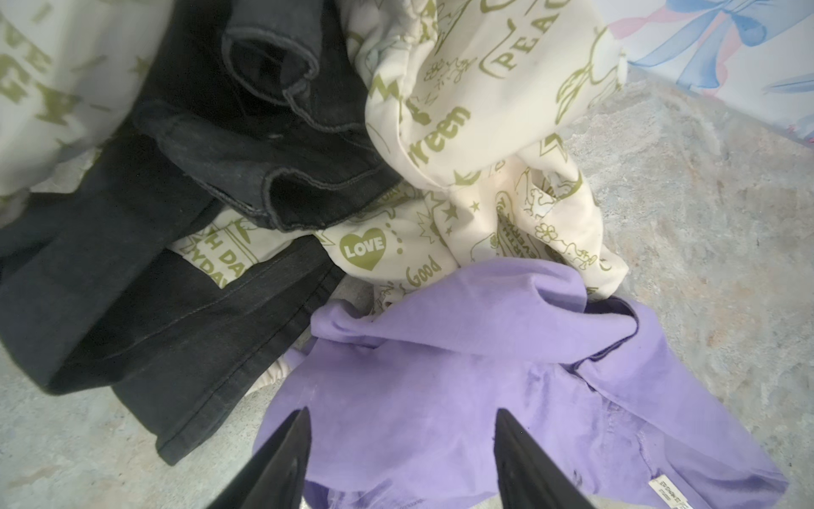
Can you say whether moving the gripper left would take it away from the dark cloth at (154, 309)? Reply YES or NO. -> NO
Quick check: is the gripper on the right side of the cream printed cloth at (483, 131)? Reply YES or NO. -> NO
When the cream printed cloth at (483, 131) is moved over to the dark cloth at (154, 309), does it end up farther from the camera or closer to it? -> farther
